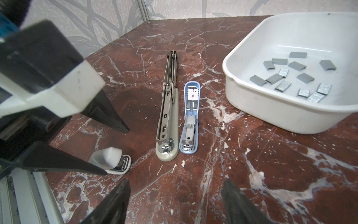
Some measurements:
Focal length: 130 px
Q1. In the gripper frame, how far must I translate up or down so I'm aligned with the white tub located at (271,112) (mm)? No need to be exact. Format: JSON Use signs: + is up.
A1. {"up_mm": 12}

Q2. quick one: wrist camera frame, up or down for the fingers to point at the staples located at (296,65)
Format: JSON
A2. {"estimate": "up"}

Q3. Is the staples located at (296,65) rightward of where the gripper currently is? Format: JSON
A3. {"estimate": true}

Q4. On which side, left or right, of the fingers is the white tub located at (271,112)? Format: JSON
A4. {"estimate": "right"}

